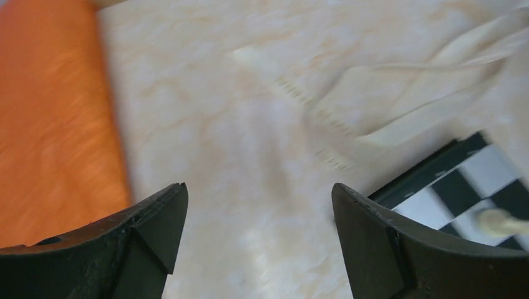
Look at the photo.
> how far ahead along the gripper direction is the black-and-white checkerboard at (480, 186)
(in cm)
5.0
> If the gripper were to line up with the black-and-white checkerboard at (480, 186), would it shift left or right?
right
